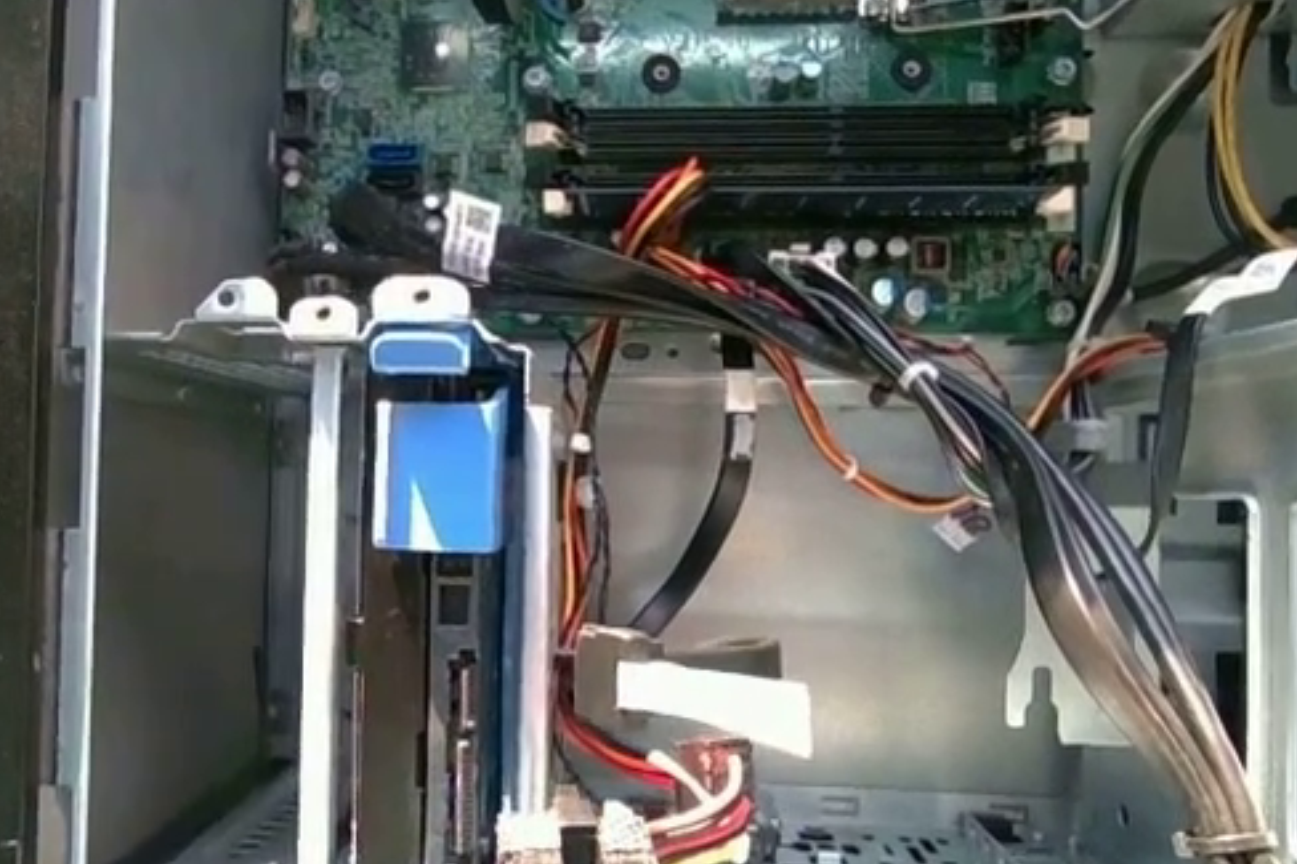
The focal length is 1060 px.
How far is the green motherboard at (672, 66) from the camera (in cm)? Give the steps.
Physical size ≈ 24.3 cm
Endpoints: (288, 66), (1085, 66)
Size in pixels = 1085 - 288 = 797 px
Depth = focal length · physical size / size in pixels = 1060 · 24.3 / 797 = 32.3 cm
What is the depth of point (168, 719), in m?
0.257
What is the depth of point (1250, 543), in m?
0.223
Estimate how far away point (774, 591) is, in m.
0.334
